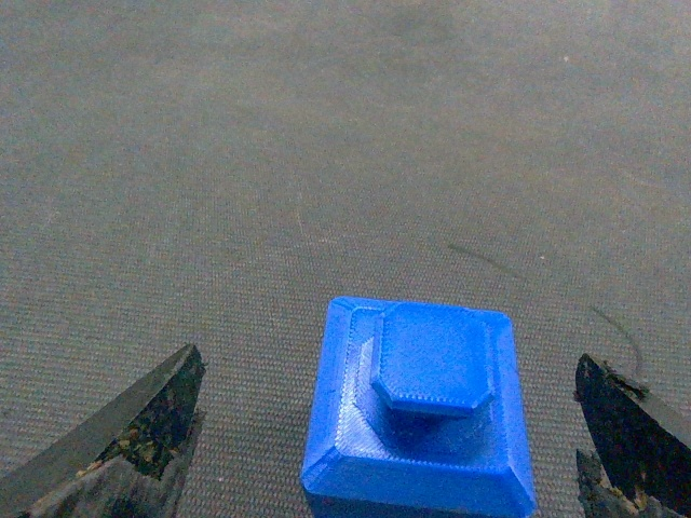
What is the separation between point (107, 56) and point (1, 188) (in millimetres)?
170

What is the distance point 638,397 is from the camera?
0.268 ft

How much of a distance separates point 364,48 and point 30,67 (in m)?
0.27

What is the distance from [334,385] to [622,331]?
0.16 meters

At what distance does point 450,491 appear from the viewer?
80 mm

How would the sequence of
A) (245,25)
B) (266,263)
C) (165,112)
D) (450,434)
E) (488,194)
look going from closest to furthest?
(450,434) → (266,263) → (488,194) → (165,112) → (245,25)

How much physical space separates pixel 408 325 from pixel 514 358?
0.102ft

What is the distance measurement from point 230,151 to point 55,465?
23.3 centimetres

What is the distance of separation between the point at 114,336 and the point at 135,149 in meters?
0.14

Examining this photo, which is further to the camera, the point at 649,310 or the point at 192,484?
the point at 649,310

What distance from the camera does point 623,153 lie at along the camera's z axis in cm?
28.7

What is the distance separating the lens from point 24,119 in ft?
0.94

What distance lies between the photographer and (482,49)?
39.3 centimetres

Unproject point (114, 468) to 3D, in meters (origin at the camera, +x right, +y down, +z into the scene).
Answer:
(-0.037, 0.031, 0.067)

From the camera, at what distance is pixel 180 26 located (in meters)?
0.40

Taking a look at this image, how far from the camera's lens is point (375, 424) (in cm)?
8.4

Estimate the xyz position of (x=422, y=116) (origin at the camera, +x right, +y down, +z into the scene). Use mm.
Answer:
(47, -109, 308)

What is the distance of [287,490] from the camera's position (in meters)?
0.15

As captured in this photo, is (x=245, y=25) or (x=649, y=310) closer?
(x=649, y=310)

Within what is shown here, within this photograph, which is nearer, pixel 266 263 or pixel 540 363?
pixel 540 363

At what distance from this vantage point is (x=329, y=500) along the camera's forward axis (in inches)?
3.27

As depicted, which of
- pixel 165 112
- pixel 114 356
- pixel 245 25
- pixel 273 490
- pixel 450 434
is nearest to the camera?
pixel 450 434

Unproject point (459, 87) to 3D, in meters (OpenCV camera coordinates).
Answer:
(0.080, -0.142, 0.340)
